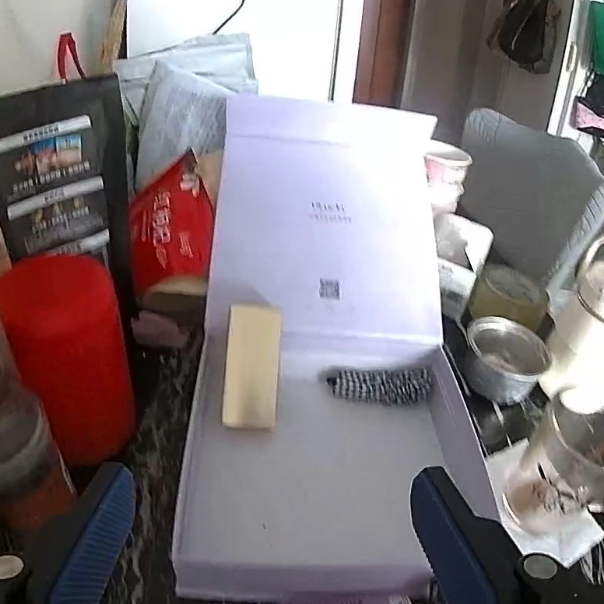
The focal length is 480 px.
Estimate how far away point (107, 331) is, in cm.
32.0
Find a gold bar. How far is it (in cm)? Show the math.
Position in the image: (251, 366)
Edges: (247, 430), (257, 304)
Apparent size = sqrt((257 - 247)^2 + (430 - 304)^2) = 126 px
Real size ≈ 10.3 cm
Distance = focal length * real size / apparent size = 480 * 10.3 / 126 = 39.2 cm
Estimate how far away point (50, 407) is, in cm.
31.0
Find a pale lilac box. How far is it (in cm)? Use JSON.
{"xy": [333, 503], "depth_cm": 35.6}
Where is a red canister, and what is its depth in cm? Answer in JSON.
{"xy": [68, 353], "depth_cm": 29.5}
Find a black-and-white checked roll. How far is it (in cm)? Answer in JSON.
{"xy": [379, 383], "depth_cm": 43.6}
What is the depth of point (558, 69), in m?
1.451
